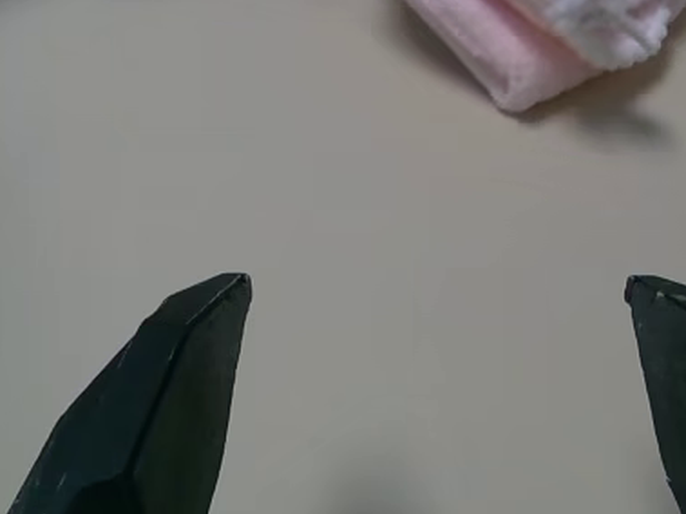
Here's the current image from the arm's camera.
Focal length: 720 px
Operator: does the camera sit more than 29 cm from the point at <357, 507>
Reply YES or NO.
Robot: NO
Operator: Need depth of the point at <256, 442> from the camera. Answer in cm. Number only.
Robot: 17.7
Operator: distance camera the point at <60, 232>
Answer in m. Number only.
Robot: 0.230
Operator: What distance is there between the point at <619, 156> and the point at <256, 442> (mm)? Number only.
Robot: 153
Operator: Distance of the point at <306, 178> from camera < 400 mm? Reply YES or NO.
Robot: YES
